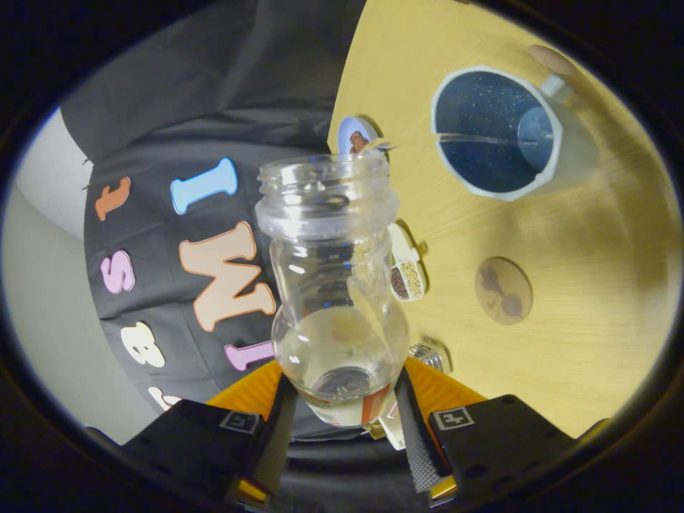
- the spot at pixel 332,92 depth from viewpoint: 76.3 cm
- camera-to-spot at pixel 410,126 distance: 26.9 cm
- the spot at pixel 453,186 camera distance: 24.2 cm
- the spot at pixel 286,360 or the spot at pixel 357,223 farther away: the spot at pixel 286,360
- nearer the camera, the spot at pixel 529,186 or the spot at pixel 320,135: the spot at pixel 529,186
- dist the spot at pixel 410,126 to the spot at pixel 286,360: 33.7 cm
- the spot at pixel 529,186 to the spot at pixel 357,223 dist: 7.6 cm
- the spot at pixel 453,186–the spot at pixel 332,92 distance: 89.9 cm
